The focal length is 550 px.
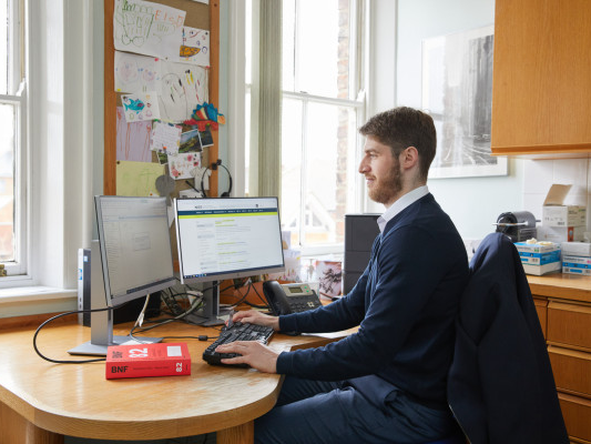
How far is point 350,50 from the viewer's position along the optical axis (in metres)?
3.99

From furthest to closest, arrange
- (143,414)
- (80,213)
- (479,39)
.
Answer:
(479,39)
(80,213)
(143,414)

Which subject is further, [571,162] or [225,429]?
[571,162]

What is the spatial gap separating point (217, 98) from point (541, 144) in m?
1.66

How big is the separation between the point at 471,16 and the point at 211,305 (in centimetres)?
252

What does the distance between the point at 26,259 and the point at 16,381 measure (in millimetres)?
1034

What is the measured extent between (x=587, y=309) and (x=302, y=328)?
130cm

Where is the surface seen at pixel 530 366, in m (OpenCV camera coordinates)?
(0.58, 0.35, 1.32)

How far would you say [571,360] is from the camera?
2.35 m

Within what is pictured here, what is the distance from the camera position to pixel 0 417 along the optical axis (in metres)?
1.64

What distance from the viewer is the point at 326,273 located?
2640 millimetres

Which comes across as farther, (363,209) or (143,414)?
(363,209)

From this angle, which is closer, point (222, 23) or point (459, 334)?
point (459, 334)

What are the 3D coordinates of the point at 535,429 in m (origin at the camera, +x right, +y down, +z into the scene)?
(0.58, 0.50, 1.32)

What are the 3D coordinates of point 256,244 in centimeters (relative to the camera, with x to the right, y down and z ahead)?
(-16, 9, 227)

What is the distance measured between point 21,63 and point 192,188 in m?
0.88

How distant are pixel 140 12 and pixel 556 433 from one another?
87.4 inches

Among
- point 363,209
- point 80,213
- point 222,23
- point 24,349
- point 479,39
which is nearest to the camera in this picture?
point 24,349

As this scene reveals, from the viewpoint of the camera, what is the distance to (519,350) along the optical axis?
1324mm

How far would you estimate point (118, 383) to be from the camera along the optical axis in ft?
4.66

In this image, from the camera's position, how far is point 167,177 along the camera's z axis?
2.50m

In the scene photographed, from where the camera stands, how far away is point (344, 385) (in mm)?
1688

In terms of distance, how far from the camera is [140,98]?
2.41 m
